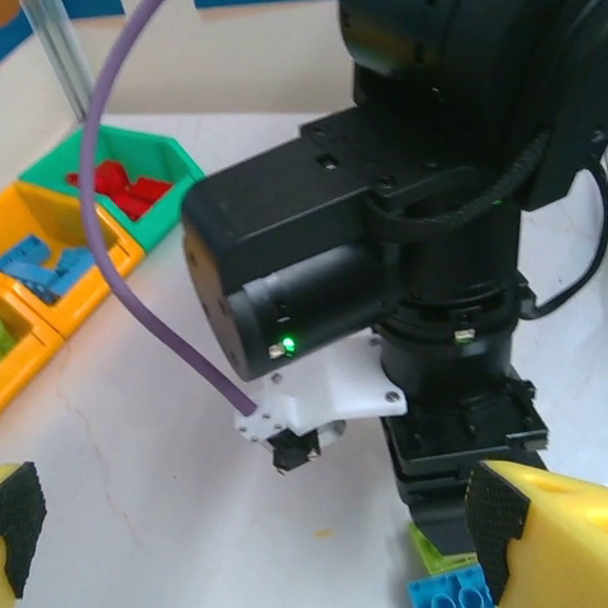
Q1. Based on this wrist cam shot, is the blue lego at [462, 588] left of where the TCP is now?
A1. no

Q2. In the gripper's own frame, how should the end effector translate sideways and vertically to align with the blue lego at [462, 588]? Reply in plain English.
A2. In the gripper's frame, pointing the fingers straight at the blue lego at [462, 588] calls for a shift of 123 mm to the right and 196 mm down.

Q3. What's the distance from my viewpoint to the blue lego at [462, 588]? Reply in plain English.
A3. The blue lego at [462, 588] appears at a camera distance of 281 mm.

